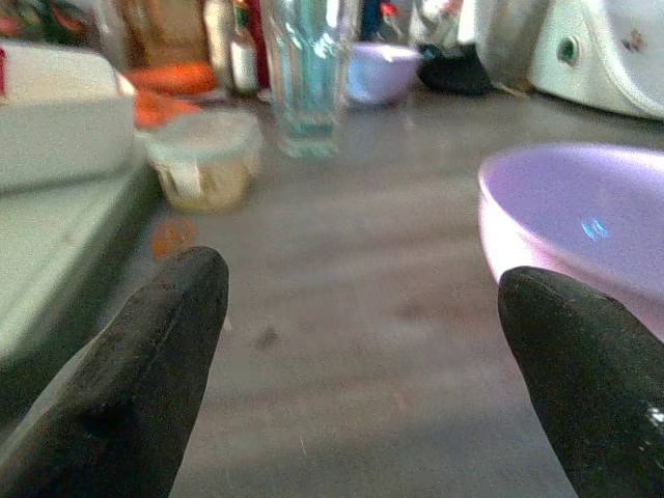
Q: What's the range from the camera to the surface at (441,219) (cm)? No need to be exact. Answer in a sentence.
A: The depth of the surface at (441,219) is 29 cm.
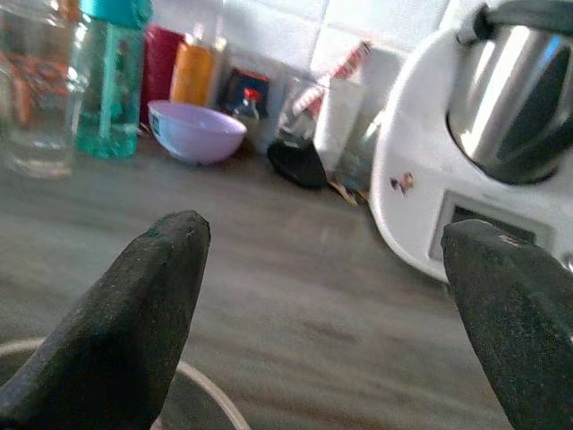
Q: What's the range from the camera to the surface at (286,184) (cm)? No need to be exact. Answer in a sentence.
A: The depth of the surface at (286,184) is 58 cm.
